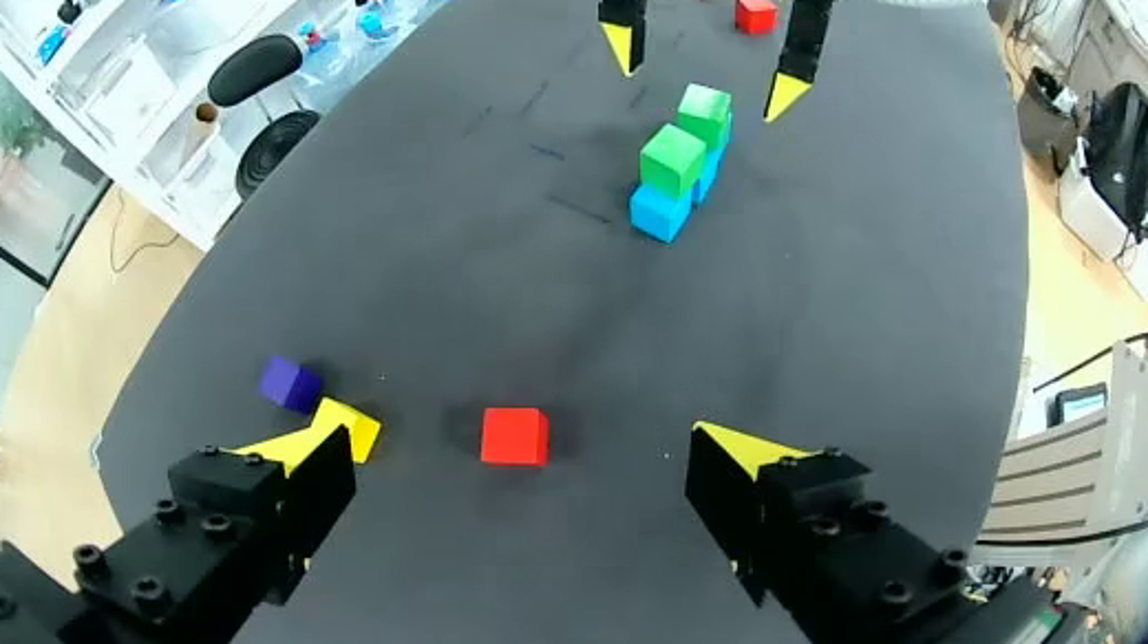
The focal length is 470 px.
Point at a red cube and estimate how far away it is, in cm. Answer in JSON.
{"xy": [513, 431], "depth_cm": 23.3}
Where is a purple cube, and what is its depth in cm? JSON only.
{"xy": [288, 382], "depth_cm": 27.7}
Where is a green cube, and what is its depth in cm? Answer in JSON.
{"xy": [670, 159], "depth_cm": 25.6}
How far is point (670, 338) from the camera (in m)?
0.266
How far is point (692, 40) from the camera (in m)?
0.389
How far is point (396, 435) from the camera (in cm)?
27.5
